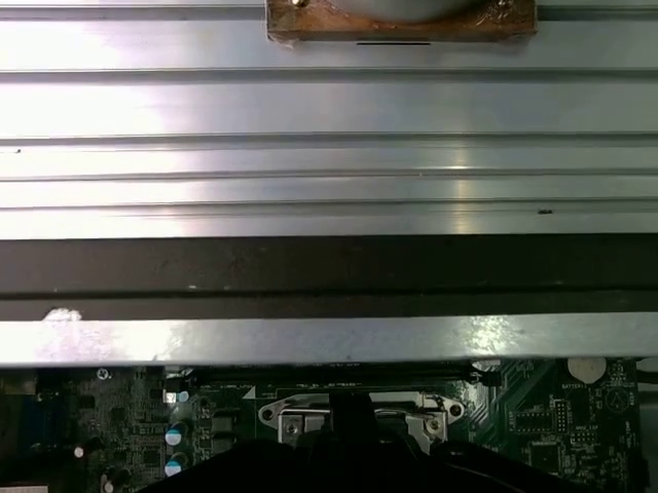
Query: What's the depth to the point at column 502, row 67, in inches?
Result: 9.6 in or so.
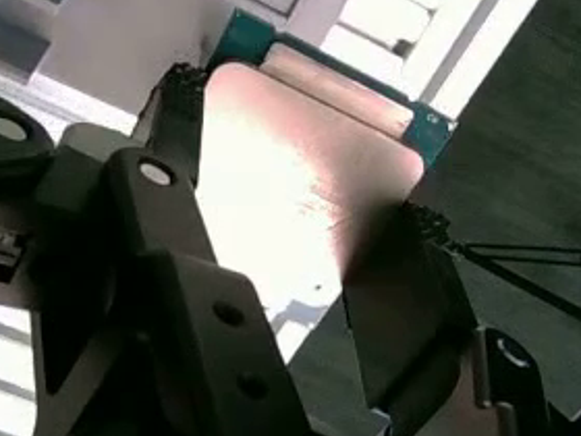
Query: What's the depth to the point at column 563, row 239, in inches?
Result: 56.9 in or so.
